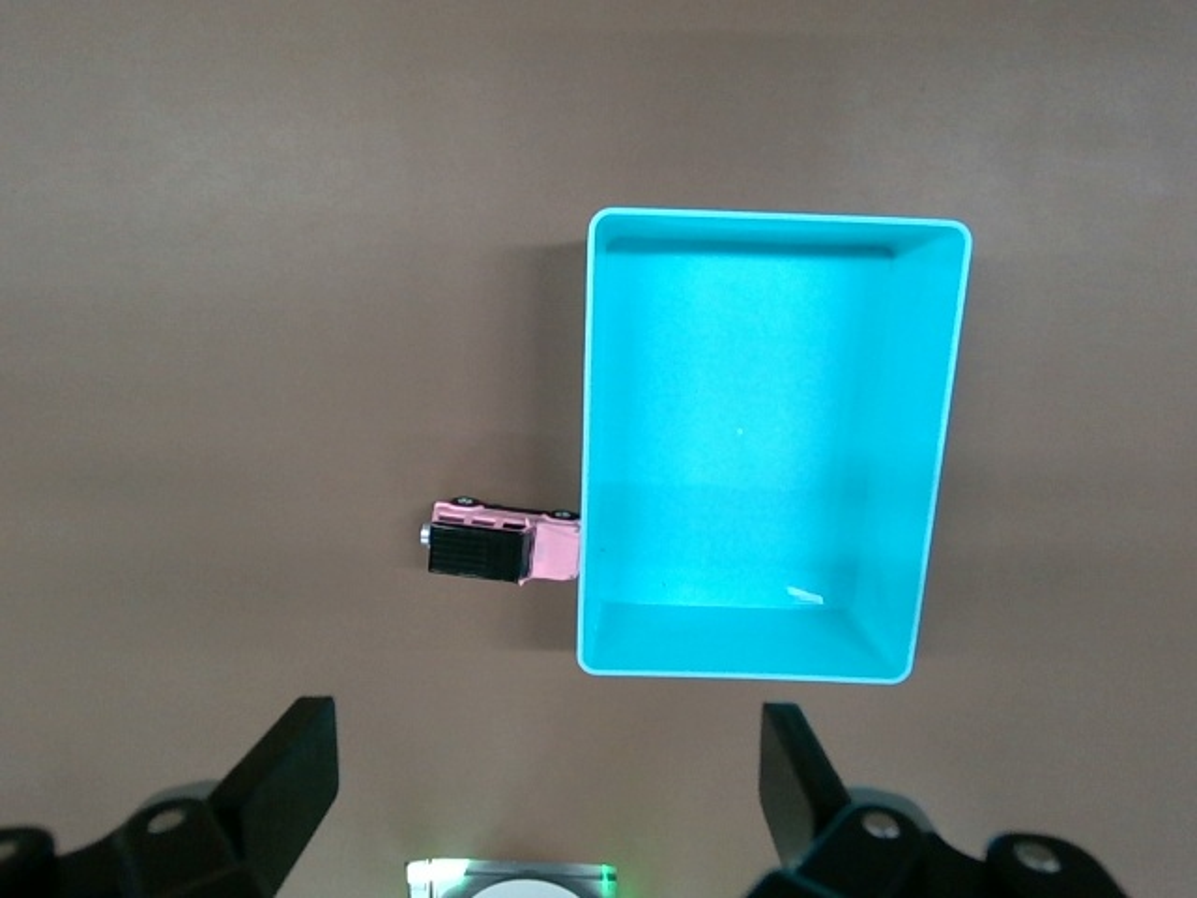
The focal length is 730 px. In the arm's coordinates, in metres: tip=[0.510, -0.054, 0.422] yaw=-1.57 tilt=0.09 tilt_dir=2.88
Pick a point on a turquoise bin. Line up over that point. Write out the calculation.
Turquoise bin: pixel (771, 354)
Spot straight below the gripper: (595, 422)
Error right in the image ≈ 0.136 m
Error up in the image ≈ 0.052 m
Image right, in the arm's axes = (cos(yaw), sin(yaw)) = (cos(-1.57), sin(-1.57)) = (0.001, -1.000)
Image up, in the arm's axes = (-sin(yaw), cos(yaw)) = (1.000, 0.001)
Move = error right × image right + error up × image up = 0.136 × (0.001, -1.000) + 0.052 × (1.000, 0.001) = (0.052, -0.136) m
Goal = tip + move = (0.510, -0.054) + (0.052, -0.136) = (0.562, -0.190) m
Length of the move = √(0.052² + (-0.136)²) = 0.146 m
Lined up before the move (within 0.02 m)? 0.146 ≥ 0.02, so no
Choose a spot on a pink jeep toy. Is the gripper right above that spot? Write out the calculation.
Pink jeep toy: pixel (472, 537)
Spot straight below the gripper: (595, 422)
Error right in the image ≈ -0.093 m
Error up in the image ≈ -0.081 m
Image right, in the arm's axes = (cos(yaw), sin(yaw)) = (cos(-1.57), sin(-1.57)) = (0.001, -1.000)
Image up, in the arm's axes = (-sin(yaw), cos(yaw)) = (1.000, 0.001)
Move = error right × image right + error up × image up = -0.093 × (0.001, -1.000) + (-0.081) × (1.000, 0.001) = (-0.081, 0.093) m
Goal = tip + move = (0.510, -0.054) + (-0.081, 0.093) = (0.429, 0.039) m
Length of the move = √((-0.081)² + 0.093²) = 0.123 m
Lined up (within 0.02 m)? 0.123 ≥ 0.02, so no
